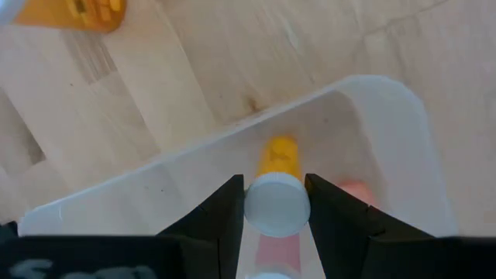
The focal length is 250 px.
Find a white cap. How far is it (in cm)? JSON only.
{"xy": [276, 200], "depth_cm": 9.5}
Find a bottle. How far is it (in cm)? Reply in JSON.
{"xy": [83, 15], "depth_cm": 13.6}
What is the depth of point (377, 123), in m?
0.14
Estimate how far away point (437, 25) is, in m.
0.12
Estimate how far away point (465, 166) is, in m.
0.14
